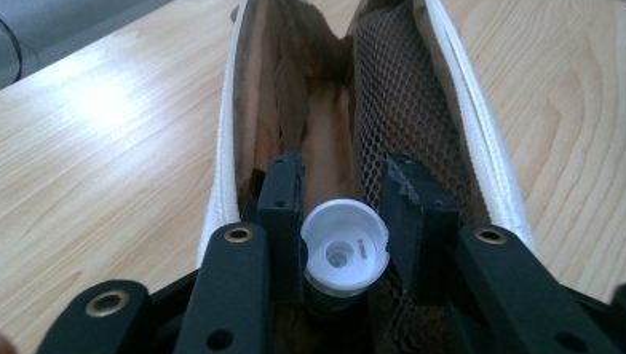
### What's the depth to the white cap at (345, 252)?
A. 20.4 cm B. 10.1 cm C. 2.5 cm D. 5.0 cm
B.

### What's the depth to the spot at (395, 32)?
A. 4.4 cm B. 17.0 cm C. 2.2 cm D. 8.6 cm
B.

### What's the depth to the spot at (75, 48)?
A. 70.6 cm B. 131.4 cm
B.

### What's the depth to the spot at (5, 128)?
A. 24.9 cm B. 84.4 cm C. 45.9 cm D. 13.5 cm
A.

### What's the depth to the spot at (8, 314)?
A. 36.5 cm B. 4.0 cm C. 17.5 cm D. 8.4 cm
C.

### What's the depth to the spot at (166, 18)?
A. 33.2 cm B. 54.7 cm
A.

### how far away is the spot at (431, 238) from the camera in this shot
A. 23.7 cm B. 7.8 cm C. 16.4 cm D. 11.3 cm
B.

